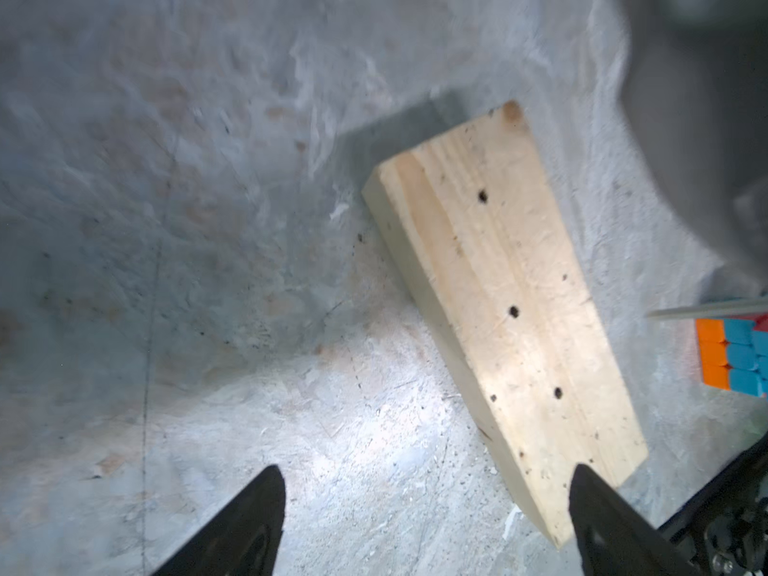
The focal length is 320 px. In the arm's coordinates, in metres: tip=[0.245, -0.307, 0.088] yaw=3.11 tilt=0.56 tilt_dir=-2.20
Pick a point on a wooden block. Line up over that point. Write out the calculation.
Wooden block: pixel (459, 198)
Where the gripper would land: (374, 392)
Offset right in the picture ≈ 0.030 m
Offset up in the picture ≈ 0.089 m
Picture right, in the arm's axes = (cos(yaw), sin(yaw)) = (cos(3.11), sin(3.11)) = (-1.000, 0.032)
Picture up, in the arm's axes = (-sin(yaw), cos(yaw)) = (-0.032, -1.000)
Move = offset right × picture right + offset up × picture up = 0.030 × (-1.000, 0.032) + 0.089 × (-0.032, -1.000) = (-0.033, -0.088) m
Goal = tip + move = (0.245, -0.307) + (-0.033, -0.088) = (0.212, -0.395) m
Distance to move = √((-0.033)² + (-0.088)²) = 0.094 m
Lined up before moving (within 0.02 m)? 0.094 ≥ 0.02, so no
